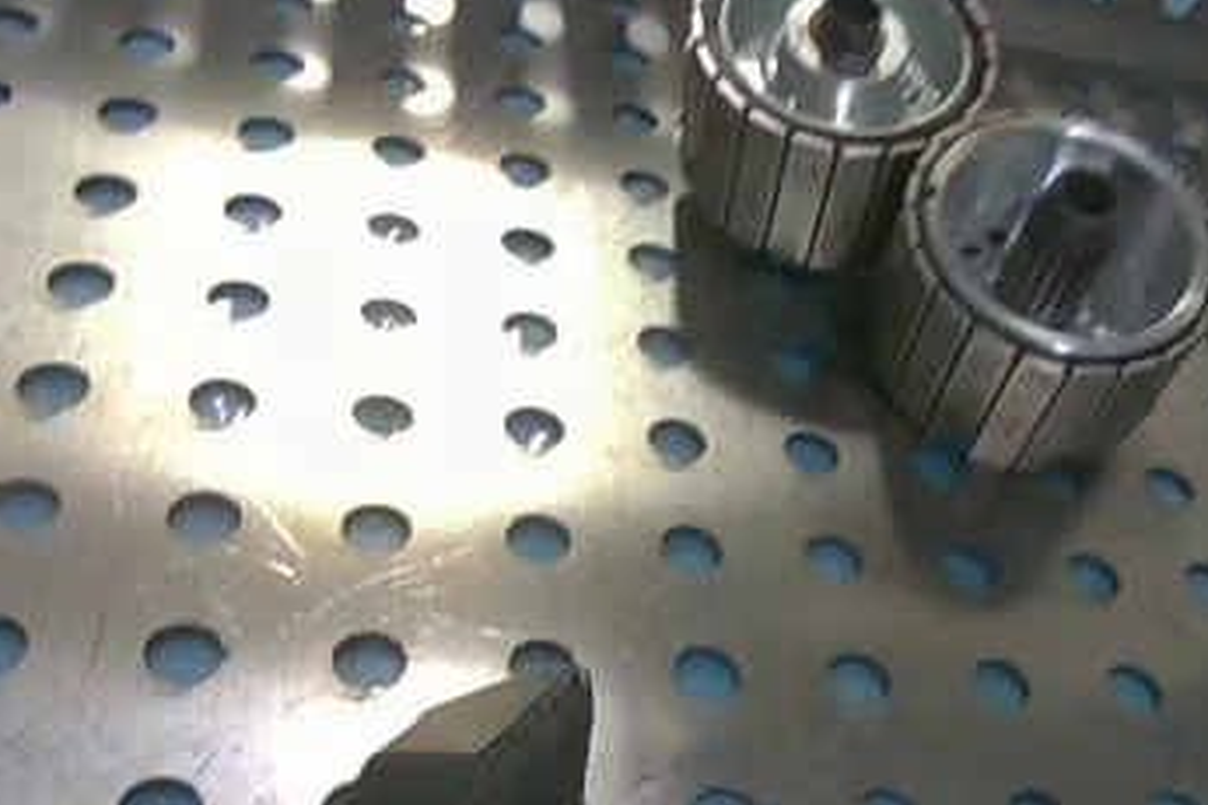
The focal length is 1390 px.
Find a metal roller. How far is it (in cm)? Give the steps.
Location: (838, 50)
Opposite edges: (694, 3), (918, 159)
Size in the image = √((918 − 694)² + (159 − 3)²) = 273 px
Physical size ≈ 3.4 cm
Depth = focal length × physical size ÷ size in the image = 1390 × 3.4 ÷ 273 = 17.3 cm
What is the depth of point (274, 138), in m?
0.168
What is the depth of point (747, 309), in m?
0.173
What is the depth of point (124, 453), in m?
0.134
